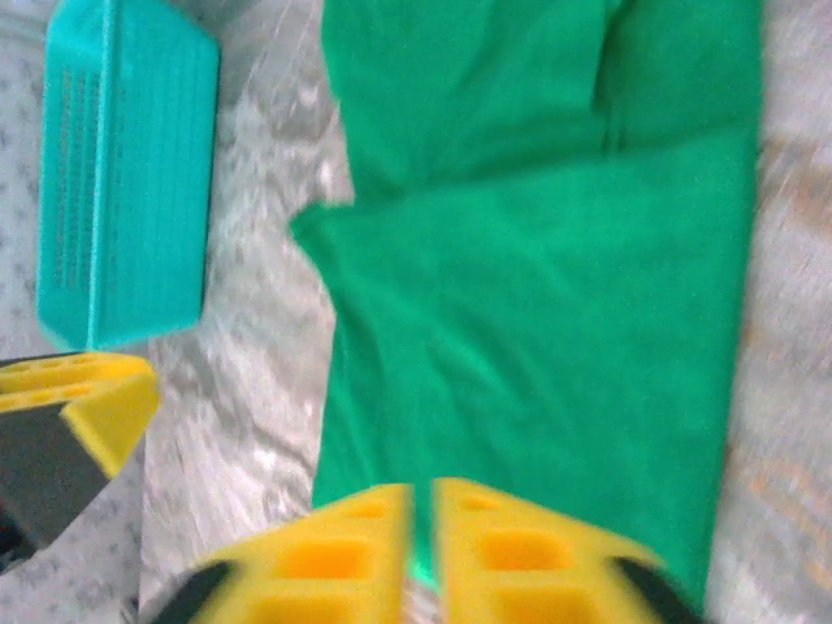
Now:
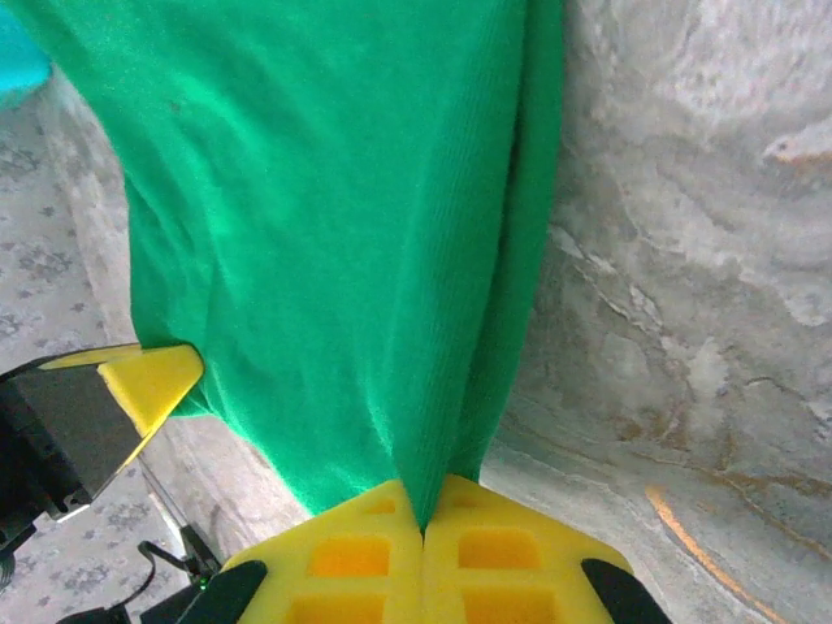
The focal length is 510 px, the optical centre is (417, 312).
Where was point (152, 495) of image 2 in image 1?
out of view
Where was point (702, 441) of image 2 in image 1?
out of view
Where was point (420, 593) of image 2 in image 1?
on the gripper
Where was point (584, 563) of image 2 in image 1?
on the gripper
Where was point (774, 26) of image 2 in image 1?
out of view
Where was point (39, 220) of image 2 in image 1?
hidden
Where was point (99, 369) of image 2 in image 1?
moved
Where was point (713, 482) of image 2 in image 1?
out of view
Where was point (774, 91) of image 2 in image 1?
out of view
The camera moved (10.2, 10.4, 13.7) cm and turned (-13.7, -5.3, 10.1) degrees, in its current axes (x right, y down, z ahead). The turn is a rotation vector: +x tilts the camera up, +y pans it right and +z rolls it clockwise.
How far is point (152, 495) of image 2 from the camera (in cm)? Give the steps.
Match in image 1: out of view, so can't triangulate
Depth ≈ 66.8 cm
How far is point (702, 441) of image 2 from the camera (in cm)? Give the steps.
Match in image 1: out of view, so can't triangulate
Depth ≈ 8.3 cm
